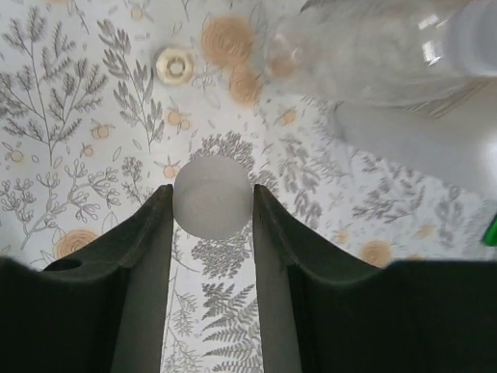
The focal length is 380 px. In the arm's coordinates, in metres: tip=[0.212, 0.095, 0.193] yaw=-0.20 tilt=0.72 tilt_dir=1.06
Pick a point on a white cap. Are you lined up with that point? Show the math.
White cap: pixel (485, 36)
Going straight down, the gripper lands at: (214, 194)
Gap right in the image ≈ 0.104 m
Gap up in the image ≈ 0.062 m
Image right, in the arm's axes = (cos(yaw), sin(yaw)) = (cos(-0.20), sin(-0.20)) = (0.980, -0.199)
Image up, in the arm's axes = (-sin(yaw), cos(yaw)) = (0.199, 0.980)
Move = gap right · image right + gap up · image up = 0.104 · (0.980, -0.199) + 0.062 · (0.199, 0.980) = (0.114, 0.040) m
New position = tip + move = (0.212, 0.095) + (0.114, 0.040) = (0.326, 0.135) m
Length of the move = √(0.114² + 0.040²) = 0.121 m
Lined up (within 0.02 m)? 0.121 ≥ 0.02, so no
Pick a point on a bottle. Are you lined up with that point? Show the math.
Bottle: pixel (398, 44)
Going straight down, the gripper lands at: (214, 194)
Gap right in the image ≈ 0.105 m
Gap up in the image ≈ 0.061 m
Image right, in the arm's axes = (cos(yaw), sin(yaw)) = (cos(-0.20), sin(-0.20)) = (0.980, -0.199)
Image up, in the arm's axes = (-sin(yaw), cos(yaw)) = (0.199, 0.980)
Move = gap right · image right + gap up · image up = 0.105 · (0.980, -0.199) + 0.061 · (0.199, 0.980) = (0.115, 0.039) m
New position = tip + move = (0.212, 0.095) + (0.115, 0.039) = (0.327, 0.134) m
Length of the move = √(0.115² + 0.039²) = 0.121 m
Lined up (within 0.02 m)? 0.121 ≥ 0.02, so no
